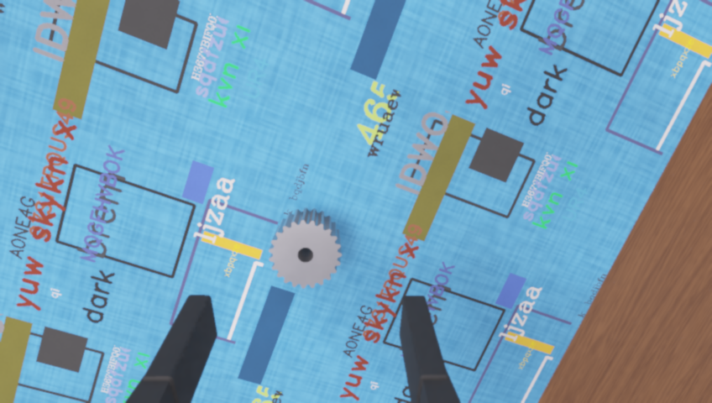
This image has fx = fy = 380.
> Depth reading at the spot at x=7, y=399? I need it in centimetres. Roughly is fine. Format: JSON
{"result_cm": 20}
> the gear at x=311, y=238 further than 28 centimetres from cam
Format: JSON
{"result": false}
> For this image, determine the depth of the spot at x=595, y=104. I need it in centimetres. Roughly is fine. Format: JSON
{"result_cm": 19}
